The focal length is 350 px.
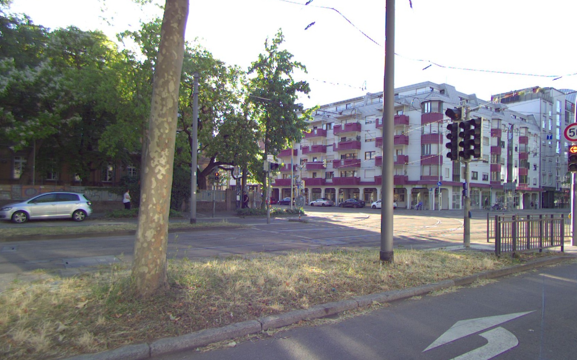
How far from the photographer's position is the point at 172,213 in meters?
22.7

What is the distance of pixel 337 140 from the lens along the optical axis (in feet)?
192

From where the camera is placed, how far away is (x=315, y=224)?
17.2 m

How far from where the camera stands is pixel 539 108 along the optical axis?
7143cm

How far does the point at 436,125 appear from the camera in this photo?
4856 centimetres

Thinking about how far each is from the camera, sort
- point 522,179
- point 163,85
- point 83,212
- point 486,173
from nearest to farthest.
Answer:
1. point 163,85
2. point 83,212
3. point 486,173
4. point 522,179

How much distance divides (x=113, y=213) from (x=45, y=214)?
3.47 meters

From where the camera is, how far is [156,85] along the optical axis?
4.17m

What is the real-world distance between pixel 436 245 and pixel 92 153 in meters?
27.9

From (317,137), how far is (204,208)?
38160mm

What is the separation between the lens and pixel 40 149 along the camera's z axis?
2769 cm

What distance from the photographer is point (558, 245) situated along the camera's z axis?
33.8 ft

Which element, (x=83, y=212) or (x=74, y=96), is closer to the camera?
(x=83, y=212)

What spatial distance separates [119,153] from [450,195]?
1727 inches

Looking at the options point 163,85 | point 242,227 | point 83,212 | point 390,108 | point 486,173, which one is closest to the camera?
point 163,85

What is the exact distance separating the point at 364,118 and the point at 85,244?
51503 millimetres

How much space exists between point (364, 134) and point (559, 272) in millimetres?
51137

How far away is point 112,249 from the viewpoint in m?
9.19

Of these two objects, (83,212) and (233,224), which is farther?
(83,212)

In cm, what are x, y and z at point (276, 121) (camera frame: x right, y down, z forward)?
(-93, -442, 2774)

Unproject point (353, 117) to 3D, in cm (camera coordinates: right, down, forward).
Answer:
(1068, -981, 5861)

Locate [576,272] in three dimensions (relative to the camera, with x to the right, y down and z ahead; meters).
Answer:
(5.65, 1.75, 6.96)

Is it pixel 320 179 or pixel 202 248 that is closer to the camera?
pixel 202 248
